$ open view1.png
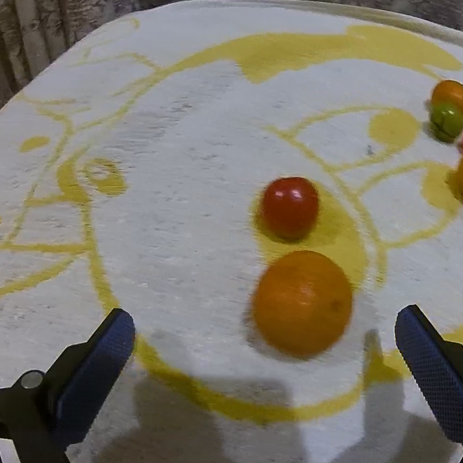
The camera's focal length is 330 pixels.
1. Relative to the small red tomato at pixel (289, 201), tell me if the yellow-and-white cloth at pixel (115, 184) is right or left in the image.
left
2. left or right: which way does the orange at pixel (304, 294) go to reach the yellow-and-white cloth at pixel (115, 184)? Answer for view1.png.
left
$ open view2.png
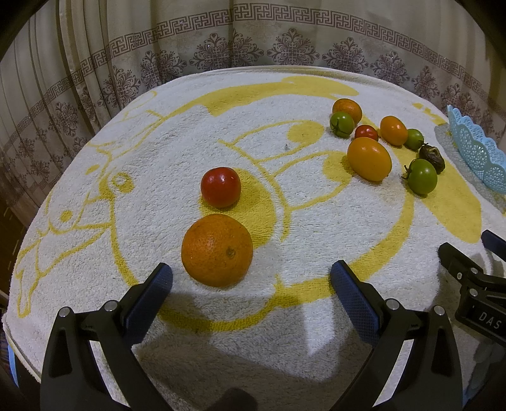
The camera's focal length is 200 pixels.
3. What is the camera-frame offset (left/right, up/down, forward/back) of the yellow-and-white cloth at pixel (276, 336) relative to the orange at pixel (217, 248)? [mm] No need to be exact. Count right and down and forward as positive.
(30, 49, -2)
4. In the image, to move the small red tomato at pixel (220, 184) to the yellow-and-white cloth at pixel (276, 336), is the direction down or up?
down
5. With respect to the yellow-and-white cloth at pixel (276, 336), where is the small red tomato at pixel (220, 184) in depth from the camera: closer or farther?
farther
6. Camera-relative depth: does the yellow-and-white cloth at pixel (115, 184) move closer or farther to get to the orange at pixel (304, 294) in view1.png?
closer
